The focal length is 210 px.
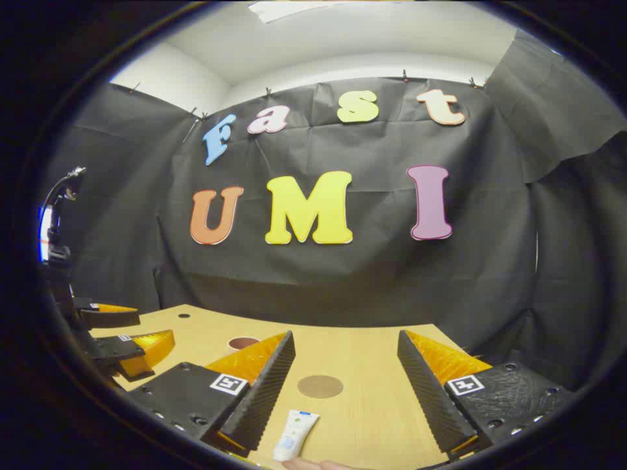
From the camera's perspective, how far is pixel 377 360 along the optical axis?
0.431 meters

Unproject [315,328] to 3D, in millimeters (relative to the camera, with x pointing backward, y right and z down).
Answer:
(-703, -4, 391)

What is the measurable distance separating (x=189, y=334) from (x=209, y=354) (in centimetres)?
18.0

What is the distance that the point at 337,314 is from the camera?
0.730 metres

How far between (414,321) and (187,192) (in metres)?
1.378

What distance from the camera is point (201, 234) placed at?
97.3 cm

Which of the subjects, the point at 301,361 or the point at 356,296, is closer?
the point at 301,361

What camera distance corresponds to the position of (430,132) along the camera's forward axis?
681mm

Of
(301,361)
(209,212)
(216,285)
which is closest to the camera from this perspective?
(301,361)

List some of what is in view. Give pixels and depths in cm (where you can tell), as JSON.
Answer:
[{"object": "coaster", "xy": [320, 387], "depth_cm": 33.5}, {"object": "toothpaste", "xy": [295, 435]}]

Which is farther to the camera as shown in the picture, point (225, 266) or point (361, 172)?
point (225, 266)

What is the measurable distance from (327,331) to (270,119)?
1198 millimetres

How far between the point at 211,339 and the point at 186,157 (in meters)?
1.262

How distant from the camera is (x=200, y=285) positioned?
908mm

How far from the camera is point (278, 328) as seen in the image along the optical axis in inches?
27.61

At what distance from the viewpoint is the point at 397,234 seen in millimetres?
682

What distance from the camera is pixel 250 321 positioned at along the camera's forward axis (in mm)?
768

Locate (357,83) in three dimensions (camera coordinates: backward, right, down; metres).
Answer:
(-0.864, 0.192, -0.979)
